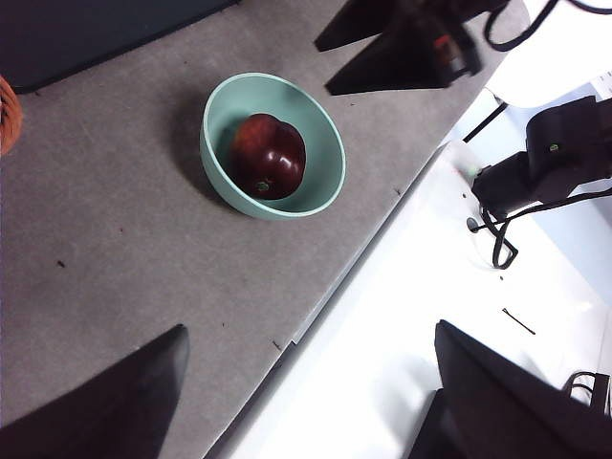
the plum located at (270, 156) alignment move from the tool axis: left by 0.03 meters; up by 0.01 meters
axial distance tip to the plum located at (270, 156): 0.21 meters
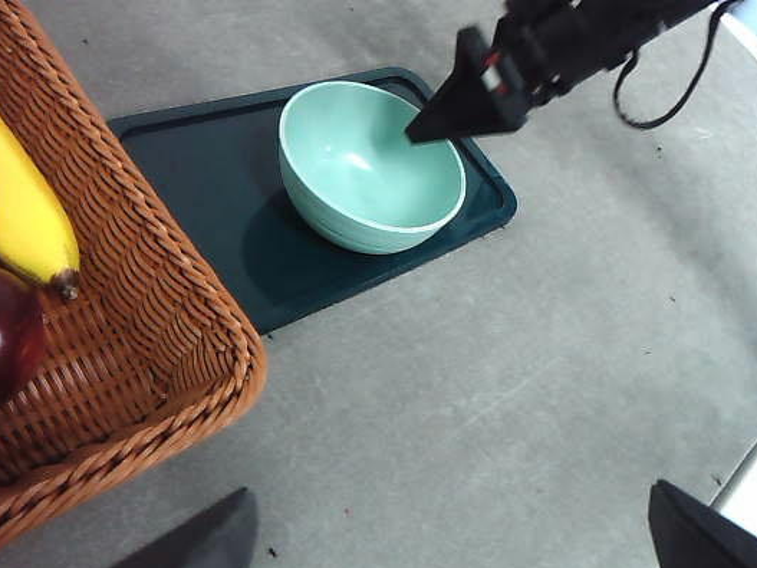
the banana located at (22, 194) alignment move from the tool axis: left by 0.20 meters; up by 0.03 meters
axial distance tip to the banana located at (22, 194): 0.20 meters
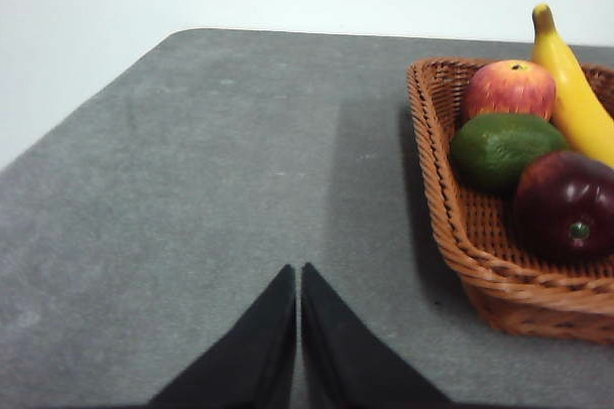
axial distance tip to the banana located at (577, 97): 0.26 meters
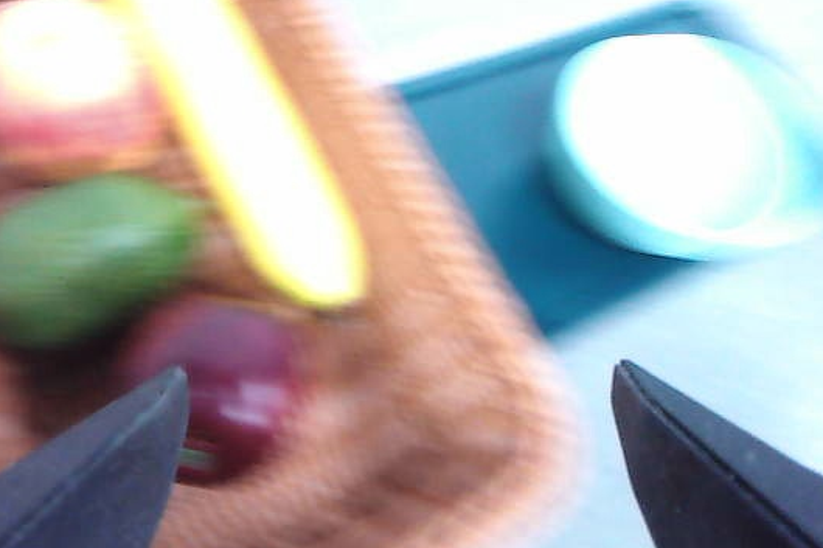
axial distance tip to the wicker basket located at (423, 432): 0.13 meters
